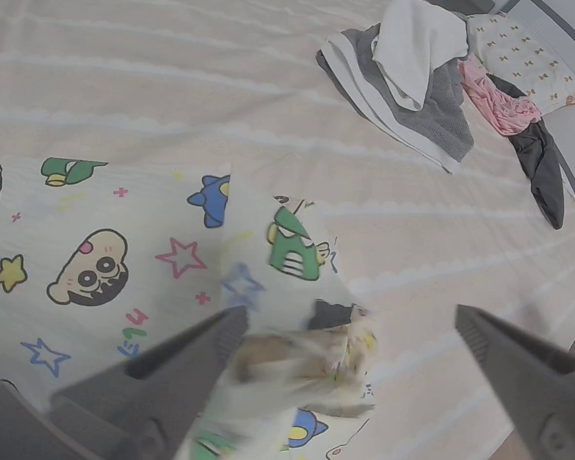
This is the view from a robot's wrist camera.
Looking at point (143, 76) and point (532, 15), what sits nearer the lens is point (143, 76).
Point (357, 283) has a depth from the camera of 22.4 centimetres.
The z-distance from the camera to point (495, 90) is 48.3 centimetres.
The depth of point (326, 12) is 40.2 centimetres.
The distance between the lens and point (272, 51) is 29.9 centimetres.
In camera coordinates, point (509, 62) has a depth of 64.2 centimetres.
